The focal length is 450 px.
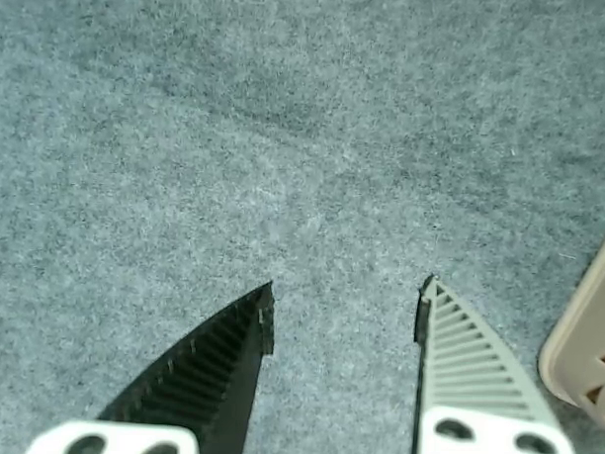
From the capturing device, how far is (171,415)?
0.262ft

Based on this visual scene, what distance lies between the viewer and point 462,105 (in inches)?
7.22

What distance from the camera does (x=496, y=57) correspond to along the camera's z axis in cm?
18.1

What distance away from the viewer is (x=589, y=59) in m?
0.180

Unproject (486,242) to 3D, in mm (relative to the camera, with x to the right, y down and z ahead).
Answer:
(78, 7, 191)

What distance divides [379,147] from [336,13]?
56 millimetres

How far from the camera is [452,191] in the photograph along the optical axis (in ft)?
0.619

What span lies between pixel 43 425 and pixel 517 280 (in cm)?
22.6

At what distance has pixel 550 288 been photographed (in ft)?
0.634

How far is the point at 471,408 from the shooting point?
8.2 cm

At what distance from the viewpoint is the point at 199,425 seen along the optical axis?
7.9 cm

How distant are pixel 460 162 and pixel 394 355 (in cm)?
8.8

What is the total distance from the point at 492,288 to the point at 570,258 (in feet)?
0.113

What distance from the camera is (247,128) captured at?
0.188 meters

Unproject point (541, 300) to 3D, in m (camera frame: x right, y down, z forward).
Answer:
(0.103, 0.031, 0.194)

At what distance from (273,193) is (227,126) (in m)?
0.034

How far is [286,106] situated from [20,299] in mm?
148

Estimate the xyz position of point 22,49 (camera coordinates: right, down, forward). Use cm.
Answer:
(-11.7, -7.4, 18.6)
